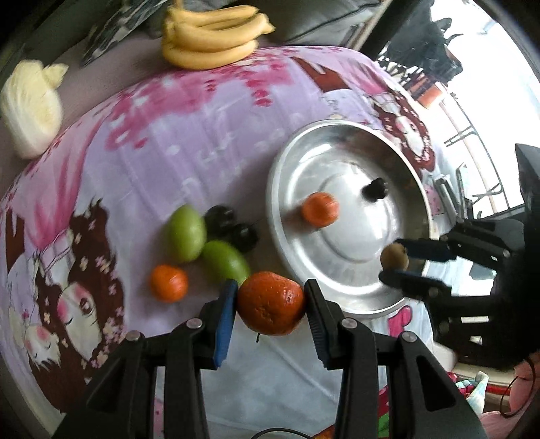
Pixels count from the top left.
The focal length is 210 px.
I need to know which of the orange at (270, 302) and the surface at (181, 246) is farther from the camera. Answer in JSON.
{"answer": "surface at (181, 246)"}
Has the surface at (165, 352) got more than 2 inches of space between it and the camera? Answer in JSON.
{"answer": true}
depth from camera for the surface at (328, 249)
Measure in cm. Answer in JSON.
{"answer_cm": 21.9}
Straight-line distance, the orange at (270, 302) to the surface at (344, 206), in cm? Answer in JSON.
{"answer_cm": 17.6}
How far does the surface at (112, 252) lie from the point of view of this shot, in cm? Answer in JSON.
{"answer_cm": 17.0}
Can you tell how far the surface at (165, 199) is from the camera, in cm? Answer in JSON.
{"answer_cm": 19.1}
